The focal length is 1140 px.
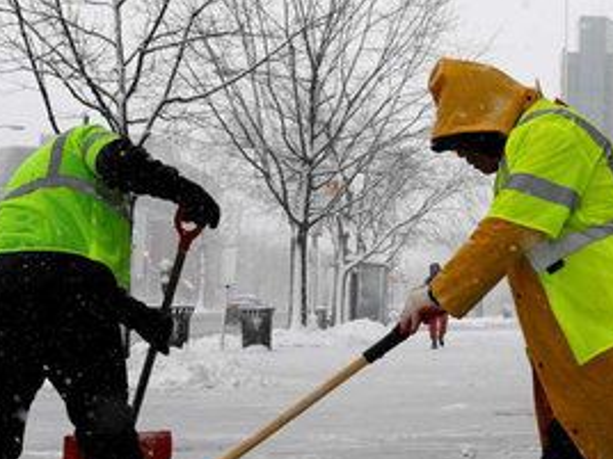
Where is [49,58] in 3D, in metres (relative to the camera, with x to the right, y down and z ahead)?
(-4.12, -2.74, 18.79)

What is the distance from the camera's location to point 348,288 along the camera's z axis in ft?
129

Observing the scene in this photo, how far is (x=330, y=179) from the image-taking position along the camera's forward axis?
30688 mm

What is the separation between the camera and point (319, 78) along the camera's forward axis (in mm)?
27695

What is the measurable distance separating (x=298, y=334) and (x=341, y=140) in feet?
18.5

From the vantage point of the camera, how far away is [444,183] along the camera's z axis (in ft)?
131

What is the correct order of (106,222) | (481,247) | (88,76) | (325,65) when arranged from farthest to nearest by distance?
1. (325,65)
2. (88,76)
3. (106,222)
4. (481,247)

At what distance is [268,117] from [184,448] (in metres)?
25.3

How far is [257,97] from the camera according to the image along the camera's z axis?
28.1 meters

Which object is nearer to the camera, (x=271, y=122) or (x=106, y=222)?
(x=106, y=222)

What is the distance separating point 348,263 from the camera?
130 ft

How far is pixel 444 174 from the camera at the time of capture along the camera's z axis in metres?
39.5

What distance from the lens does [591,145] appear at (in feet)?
10.5

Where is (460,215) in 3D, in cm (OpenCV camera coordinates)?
(606, -54, 4461)

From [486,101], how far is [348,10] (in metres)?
24.4

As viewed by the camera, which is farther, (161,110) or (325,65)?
(325,65)

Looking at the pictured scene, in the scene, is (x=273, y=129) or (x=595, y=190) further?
(x=273, y=129)

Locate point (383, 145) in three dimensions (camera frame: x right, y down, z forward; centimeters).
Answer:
(198, -216, 2942)

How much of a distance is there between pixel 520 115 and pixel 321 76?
24.9 metres

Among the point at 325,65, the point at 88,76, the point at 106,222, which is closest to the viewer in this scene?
the point at 106,222

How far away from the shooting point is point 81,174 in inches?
160

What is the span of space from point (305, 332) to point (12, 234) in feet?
82.1

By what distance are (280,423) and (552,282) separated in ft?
3.15
